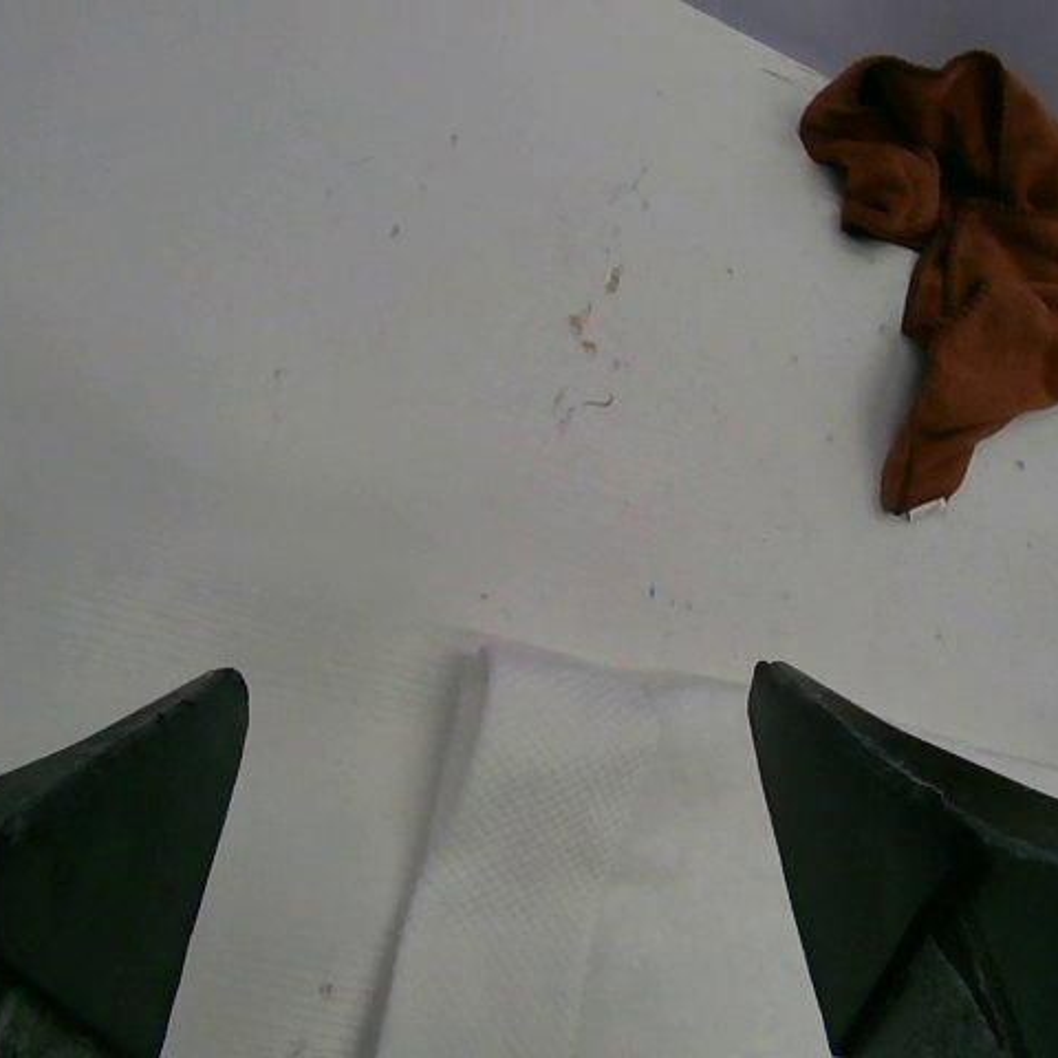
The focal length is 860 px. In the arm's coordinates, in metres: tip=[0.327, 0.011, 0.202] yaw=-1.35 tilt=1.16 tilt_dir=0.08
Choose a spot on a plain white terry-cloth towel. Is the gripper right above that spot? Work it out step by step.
Plain white terry-cloth towel: pixel (600, 913)
Where the gripper would land: (361, 741)
Gap right in the image ≈ 0.095 m
Gap up in the image ≈ -0.064 m
Image right, in the arm's axes = (cos(yaw), sin(yaw)) = (cos(-1.35), sin(-1.35)) = (0.219, -0.976)
Image up, in the arm's axes = (-sin(yaw), cos(yaw)) = (0.976, 0.219)
Move = gap right × image right + gap up × image up = 0.095 × (0.219, -0.976) + (-0.064) × (0.976, 0.219) = (-0.042, -0.107) m
New position = tip + move = (0.327, 0.011) + (-0.042, -0.107) = (0.285, -0.096) m
Length of the move = √((-0.042)² + (-0.107)²) = 0.115 m
Lined up (within 0.02 m)? 0.115 ≥ 0.02, so no
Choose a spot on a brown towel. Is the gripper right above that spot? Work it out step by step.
Brown towel: pixel (1041, 303)
Where the gripper would land: (361, 741)
Gap right in the image ≈ 0.337 m
Gap up in the image ≈ 0.230 m
Image right, in the arm's axes = (cos(yaw), sin(yaw)) = (cos(-1.35), sin(-1.35)) = (0.219, -0.976)
Image up, in the arm's axes = (-sin(yaw), cos(yaw)) = (0.976, 0.219)
Move = gap right × image right + gap up × image up = 0.337 × (0.219, -0.976) + 0.230 × (0.976, 0.219) = (0.298, -0.279) m
New position = tip + move = (0.327, 0.011) + (0.298, -0.279) = (0.625, -0.268) m
Length of the move = √(0.298² + (-0.279)²) = 0.408 m
Lined up (within 0.02 m)? 0.408 ≥ 0.02, so no
